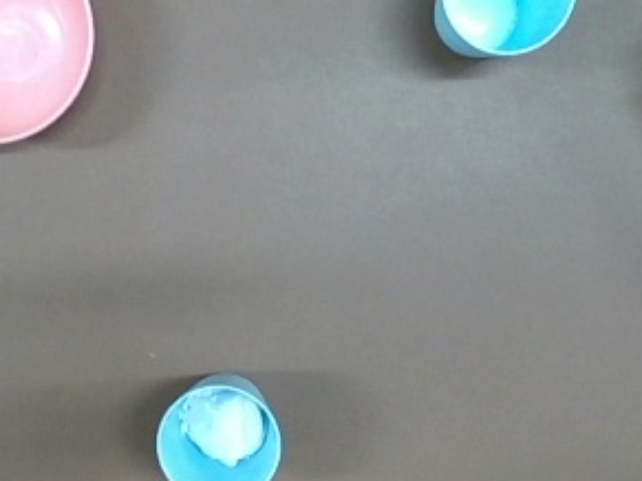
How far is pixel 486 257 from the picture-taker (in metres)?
0.592

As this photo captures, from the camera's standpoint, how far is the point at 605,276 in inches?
23.50

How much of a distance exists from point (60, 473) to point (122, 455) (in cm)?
4.7

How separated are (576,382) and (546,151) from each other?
160mm

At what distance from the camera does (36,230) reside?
0.578 metres

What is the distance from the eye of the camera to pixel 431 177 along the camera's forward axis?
1.928 feet

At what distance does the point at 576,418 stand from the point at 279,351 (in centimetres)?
21.2

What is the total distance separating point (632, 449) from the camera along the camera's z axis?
0.605 metres

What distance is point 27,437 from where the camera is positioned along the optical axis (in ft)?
1.923

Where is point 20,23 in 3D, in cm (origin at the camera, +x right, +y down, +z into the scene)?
(-19.8, -14.3, 55.8)

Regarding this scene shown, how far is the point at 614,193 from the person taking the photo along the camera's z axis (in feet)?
1.948

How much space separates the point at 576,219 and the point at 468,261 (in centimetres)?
7.7

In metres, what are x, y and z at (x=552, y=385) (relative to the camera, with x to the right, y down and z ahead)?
(0.159, 0.101, 0.600)

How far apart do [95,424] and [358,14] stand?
33.4 centimetres

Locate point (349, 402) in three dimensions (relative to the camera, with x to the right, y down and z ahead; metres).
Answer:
(0.019, 0.114, 0.595)

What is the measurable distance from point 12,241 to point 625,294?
42.2 cm

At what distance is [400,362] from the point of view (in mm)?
595

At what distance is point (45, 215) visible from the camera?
1.894 ft
